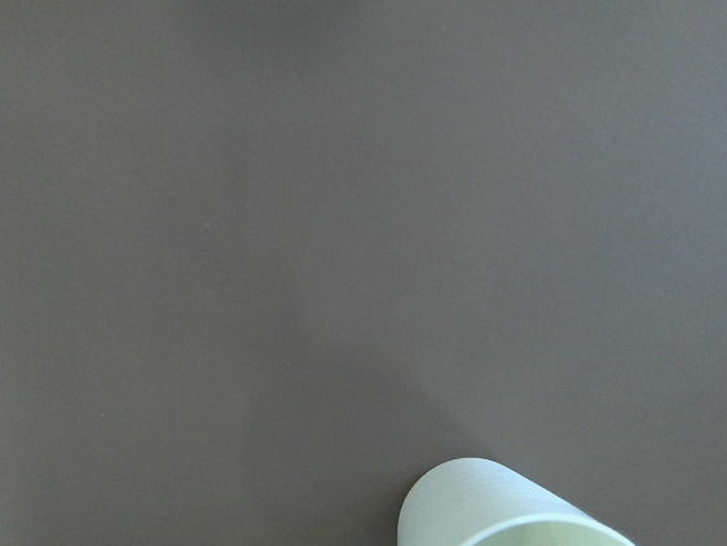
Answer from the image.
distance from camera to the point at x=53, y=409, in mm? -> 229 mm or so.
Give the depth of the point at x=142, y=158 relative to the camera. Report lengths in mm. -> I'd estimate 230 mm.
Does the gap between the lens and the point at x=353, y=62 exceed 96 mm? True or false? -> True.
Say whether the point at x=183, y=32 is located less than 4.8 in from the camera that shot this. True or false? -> False.
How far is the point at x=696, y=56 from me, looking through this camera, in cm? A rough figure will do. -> 25 cm.
